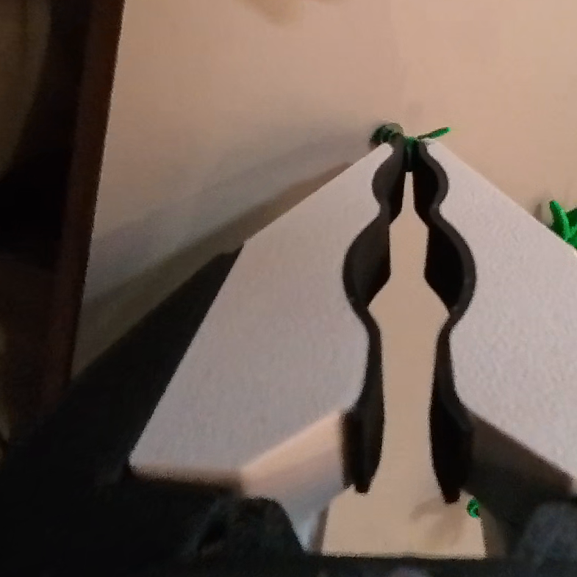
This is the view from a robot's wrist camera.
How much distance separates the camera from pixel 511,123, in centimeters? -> Looks like 18 centimeters.
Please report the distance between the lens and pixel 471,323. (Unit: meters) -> Estimated at 0.08 meters.
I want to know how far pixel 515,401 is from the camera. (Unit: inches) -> The depth is 3 inches.
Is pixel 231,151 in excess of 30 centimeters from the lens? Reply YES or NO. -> NO
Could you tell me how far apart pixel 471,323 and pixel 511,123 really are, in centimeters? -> My estimate is 12 centimeters.
